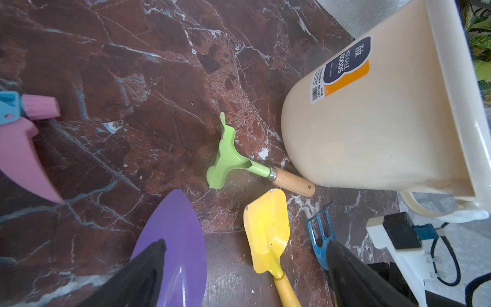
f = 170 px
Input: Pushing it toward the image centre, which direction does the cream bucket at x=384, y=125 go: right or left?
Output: Left.
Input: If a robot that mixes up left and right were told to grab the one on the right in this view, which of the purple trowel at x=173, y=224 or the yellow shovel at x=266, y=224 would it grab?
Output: The purple trowel.
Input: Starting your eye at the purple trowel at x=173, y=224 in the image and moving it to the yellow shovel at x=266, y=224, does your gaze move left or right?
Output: Right.
